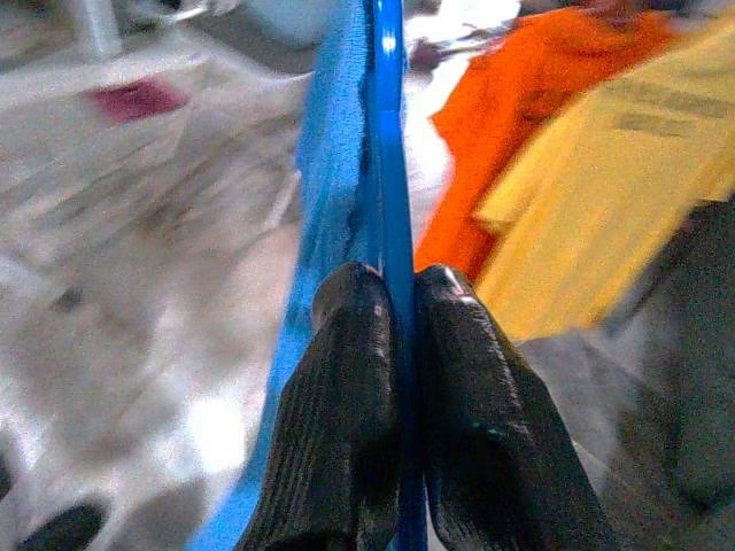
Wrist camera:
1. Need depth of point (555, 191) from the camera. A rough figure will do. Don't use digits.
Sixty-six centimetres.
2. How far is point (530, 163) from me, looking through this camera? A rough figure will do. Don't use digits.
Sixty-three centimetres.
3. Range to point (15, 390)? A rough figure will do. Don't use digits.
Eighty-three centimetres.
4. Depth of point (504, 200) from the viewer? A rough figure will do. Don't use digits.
Sixty-six centimetres.
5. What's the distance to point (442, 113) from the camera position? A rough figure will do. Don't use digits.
Sixty-six centimetres.
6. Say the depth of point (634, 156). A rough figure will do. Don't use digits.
Sixty-six centimetres.
